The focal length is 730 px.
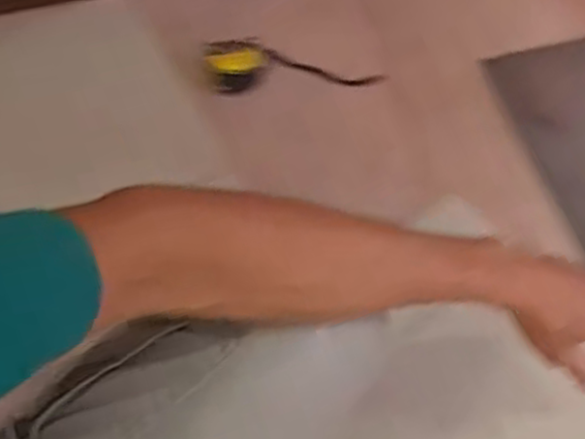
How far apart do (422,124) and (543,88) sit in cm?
18.2

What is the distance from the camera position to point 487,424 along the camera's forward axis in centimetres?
71.1

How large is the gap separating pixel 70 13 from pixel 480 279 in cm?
86.0

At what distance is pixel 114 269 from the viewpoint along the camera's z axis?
36.3cm

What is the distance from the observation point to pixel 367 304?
0.448m

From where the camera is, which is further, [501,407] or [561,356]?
[501,407]

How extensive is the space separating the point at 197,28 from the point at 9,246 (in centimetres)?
90.4

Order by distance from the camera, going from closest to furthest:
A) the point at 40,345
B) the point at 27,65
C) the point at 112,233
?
the point at 40,345
the point at 112,233
the point at 27,65

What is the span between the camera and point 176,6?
3.728ft

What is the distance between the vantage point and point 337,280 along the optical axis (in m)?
0.427

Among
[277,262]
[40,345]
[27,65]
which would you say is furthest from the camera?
[27,65]

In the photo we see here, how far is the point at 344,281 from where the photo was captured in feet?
1.407

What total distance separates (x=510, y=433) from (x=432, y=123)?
1.373ft

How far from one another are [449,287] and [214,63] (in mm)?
586

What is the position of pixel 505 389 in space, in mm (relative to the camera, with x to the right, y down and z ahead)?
(205, 162, 711)

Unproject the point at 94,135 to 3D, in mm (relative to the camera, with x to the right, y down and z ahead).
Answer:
(-314, -135, 1173)

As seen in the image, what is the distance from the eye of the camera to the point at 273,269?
405mm

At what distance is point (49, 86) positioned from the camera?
1143 millimetres

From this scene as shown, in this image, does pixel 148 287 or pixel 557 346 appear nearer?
pixel 148 287

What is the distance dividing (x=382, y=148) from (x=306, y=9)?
31.9 cm

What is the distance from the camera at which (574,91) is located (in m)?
0.976

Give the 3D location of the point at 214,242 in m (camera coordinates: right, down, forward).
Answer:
(-0.040, 0.012, 0.386)

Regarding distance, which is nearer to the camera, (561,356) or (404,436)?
(561,356)
